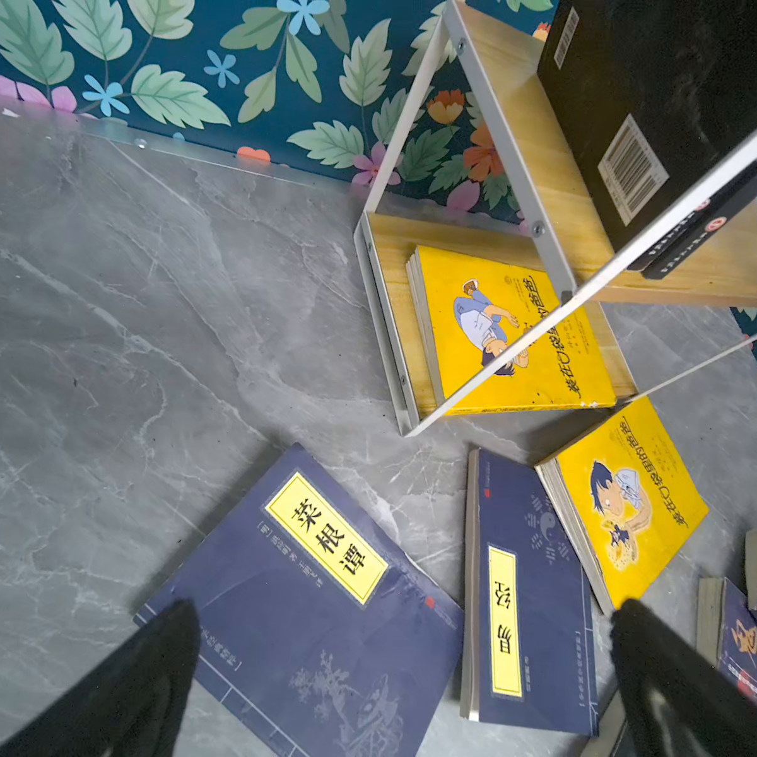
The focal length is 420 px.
- Quick question: the yellow label at (x=304, y=513) or the yellow book at (x=628, y=503), which is closer to the gripper's fingertips?
- The yellow label.
- right or left: the navy book at (x=329, y=626) position relative to gripper in the photo?
- Left.
- If a person carried the yellow book at (x=628, y=503) to the navy book at (x=329, y=626), would they be moving it farther from the camera or closer to the camera?
- Closer.
- The yellow book at (x=628, y=503) won't move. To reach it, does the navy book at (x=329, y=626) go up or down in the image?
- Up.
